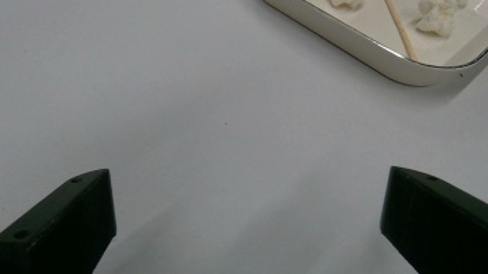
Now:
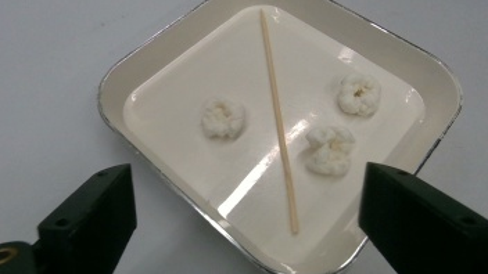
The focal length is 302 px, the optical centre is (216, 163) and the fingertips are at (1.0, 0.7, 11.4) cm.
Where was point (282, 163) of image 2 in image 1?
[395, 25]
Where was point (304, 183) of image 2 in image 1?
[416, 37]
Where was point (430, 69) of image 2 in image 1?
out of view
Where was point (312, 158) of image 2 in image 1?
[424, 19]
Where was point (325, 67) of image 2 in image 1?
out of view
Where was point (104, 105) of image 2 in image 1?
out of view
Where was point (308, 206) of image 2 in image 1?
[421, 51]
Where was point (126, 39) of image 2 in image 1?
out of view
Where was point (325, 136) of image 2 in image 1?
[436, 0]
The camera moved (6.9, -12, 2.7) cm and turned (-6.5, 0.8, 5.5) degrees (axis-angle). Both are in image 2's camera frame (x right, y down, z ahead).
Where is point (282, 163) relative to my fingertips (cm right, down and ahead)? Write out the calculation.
In image 1: (395, 25)
Lens distortion: small
Corrected for the turn = (395, 25) rotated by (6.5, -0.8, -5.5) degrees = (384, -35)
Disparity in y = -35 - 163 = -198 px
Pixels from centre = -35 - 163 = -198 px
Depth = (focal length * move down - pixels from centre * move ahead) / disparity = (302 * (-12) - (-198) * 2.7) / (-198) = (-3624 - (-534.6)) / (-198) = -3089.4 / (-198) = 15.6 cm
Right of the camera = (x - centre x) * depth / focal length = (282 - 216) * 15.6 / 302 = 3.4 cm
Down from the camera = (y - centre y) * depth / focal length = (163 - 163) * 15.6 / 302 = 0.0 cm
Offset = (right, down, depth) - fingertips = (3.4, 0.0, 15.6) - (1.0, 0.7, 11.4) = (2.4, -0.7, 4.2) cm
Would closing now pinch that exact spot? no
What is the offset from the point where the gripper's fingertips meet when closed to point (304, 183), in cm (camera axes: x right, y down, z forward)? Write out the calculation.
In image 1: (416, 37)
Lens distortion: small
Corrected for the turn = (416, 37) rotated by (6.5, -0.8, -5.5) degrees = (406, -24)
Disparity in y = -24 - 183 = -207 px
Pixels from centre = -24 - 163 = -187 px
Depth = (focal length * move down - pixels from centre * move ahead) / disparity = (302 * (-12) - (-187) * 2.7) / (-207) = (-3624 - (-504.9)) / (-207) = -3119.1 / (-207) = 15.1 cm
Right of the camera = (x - centre x) * depth / focal length = (304 - 216) * 15.1 / 302 = 4.4 cm
Down from the camera = (y - centre y) * depth / focal length = (183 - 163) * 15.1 / 302 = 1.0 cm
Offset = (right, down, depth) - fingertips = (4.4, 1.0, 15.1) - (1.0, 0.7, 11.4) = (3.4, 0.3, 3.7) cm
Would closing now pinch that exact spot? no
